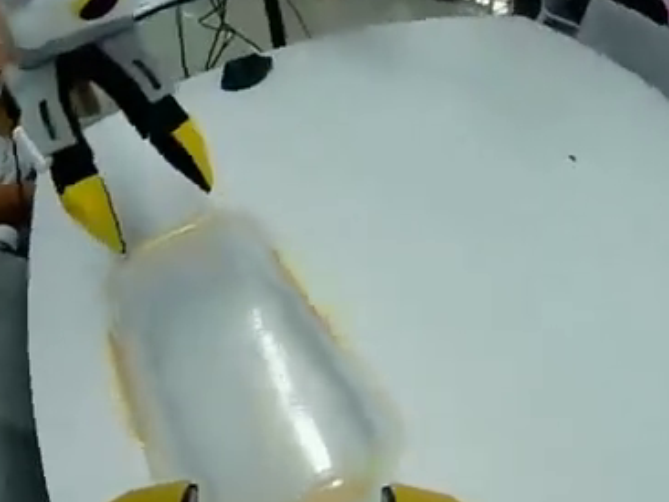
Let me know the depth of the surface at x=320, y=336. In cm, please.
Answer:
around 25.2 centimetres
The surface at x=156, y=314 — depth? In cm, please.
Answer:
around 27.1 centimetres
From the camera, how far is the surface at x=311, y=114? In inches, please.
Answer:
around 17.5 inches
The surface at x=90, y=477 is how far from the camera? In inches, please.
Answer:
around 7.3 inches
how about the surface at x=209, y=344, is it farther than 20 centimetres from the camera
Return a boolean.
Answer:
true
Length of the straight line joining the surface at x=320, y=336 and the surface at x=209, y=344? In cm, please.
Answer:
around 7.9 centimetres
